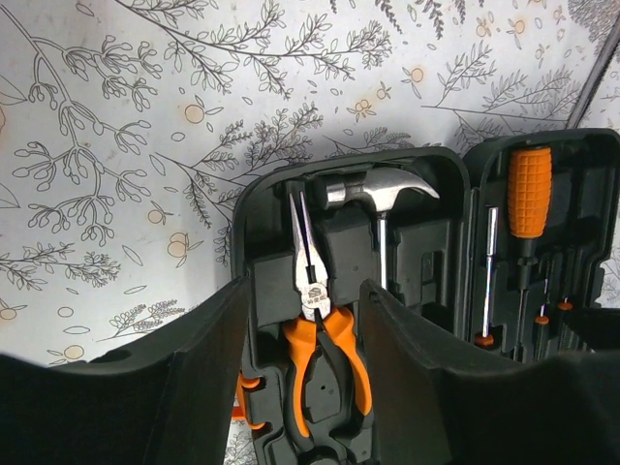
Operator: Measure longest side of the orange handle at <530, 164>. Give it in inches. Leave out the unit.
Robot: 2.4
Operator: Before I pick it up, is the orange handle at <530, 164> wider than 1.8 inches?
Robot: No.
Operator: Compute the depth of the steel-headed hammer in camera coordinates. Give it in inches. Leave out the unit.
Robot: 8.1
